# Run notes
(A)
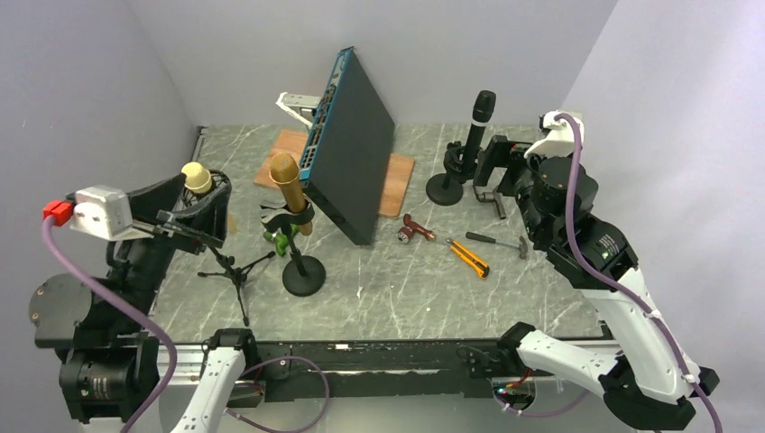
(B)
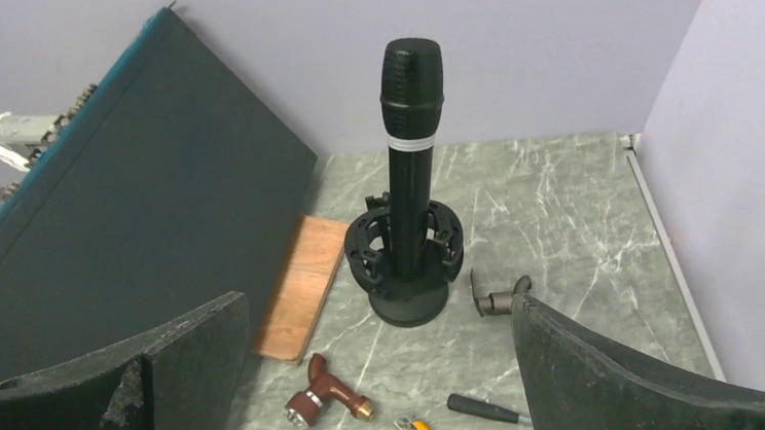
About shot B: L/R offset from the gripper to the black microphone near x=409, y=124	right: 1.6 centimetres
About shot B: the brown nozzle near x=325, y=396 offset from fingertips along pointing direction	12.3 centimetres
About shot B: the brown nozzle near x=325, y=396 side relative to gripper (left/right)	left
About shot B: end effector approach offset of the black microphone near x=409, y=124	18.4 centimetres
